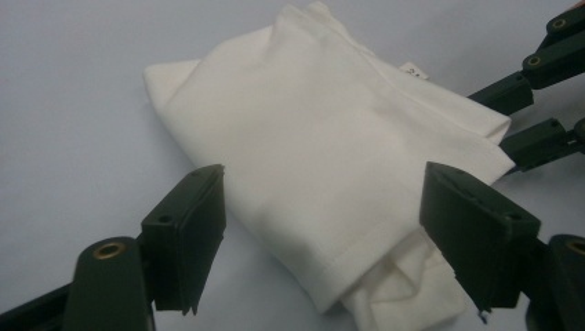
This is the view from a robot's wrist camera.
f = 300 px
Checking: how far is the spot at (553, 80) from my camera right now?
Close to 15.6 centimeters.
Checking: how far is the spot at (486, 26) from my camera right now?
Close to 24.5 centimeters.
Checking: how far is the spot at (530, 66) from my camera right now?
Close to 15.4 centimeters.
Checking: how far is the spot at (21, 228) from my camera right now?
Close to 14.7 centimeters.
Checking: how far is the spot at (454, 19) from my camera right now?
Close to 25.1 centimeters.
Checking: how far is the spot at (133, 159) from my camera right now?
Close to 17.0 centimeters.
